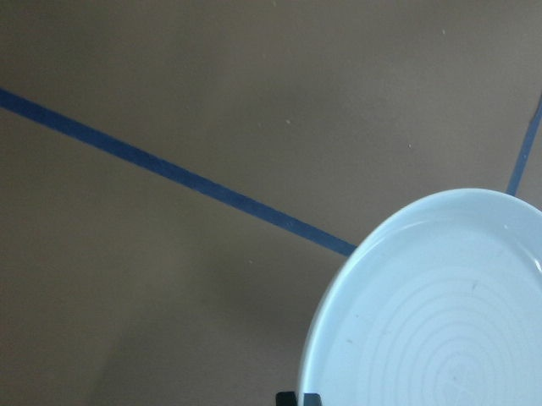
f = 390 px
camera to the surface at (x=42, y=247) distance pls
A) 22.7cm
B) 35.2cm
A
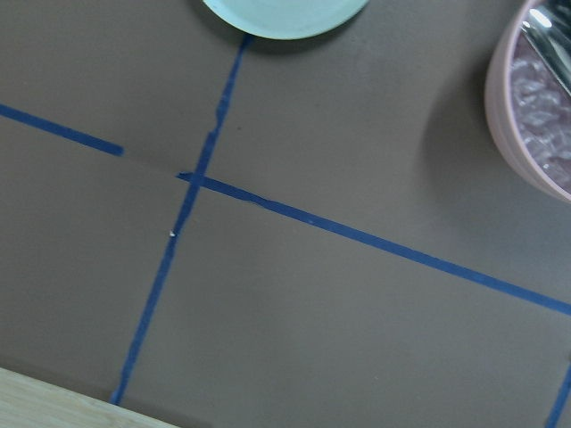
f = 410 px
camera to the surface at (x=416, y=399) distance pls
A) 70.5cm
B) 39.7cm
B
